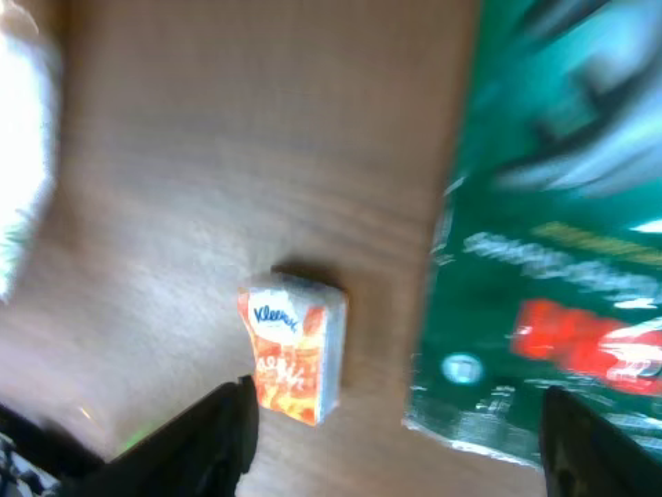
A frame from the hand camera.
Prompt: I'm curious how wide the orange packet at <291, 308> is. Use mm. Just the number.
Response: 49

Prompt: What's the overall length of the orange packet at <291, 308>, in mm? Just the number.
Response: 77

